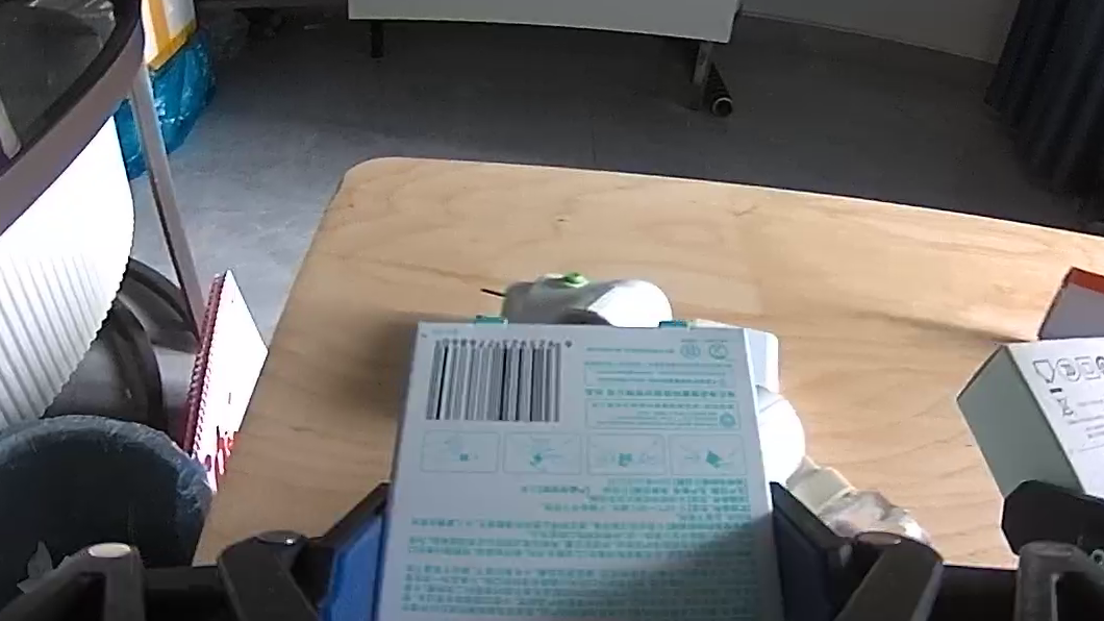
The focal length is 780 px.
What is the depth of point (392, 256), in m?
0.38
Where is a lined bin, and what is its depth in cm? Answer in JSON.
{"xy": [44, 529], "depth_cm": 42.3}
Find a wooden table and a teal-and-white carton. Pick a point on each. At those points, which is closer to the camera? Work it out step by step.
Wooden table: pixel (846, 258), depth: about 41.4 cm
Teal-and-white carton: pixel (585, 498), depth: about 13.1 cm
Depths: 13.1 < 41.4
Closer: teal-and-white carton
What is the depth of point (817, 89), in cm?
146.3
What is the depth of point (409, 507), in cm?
12.8
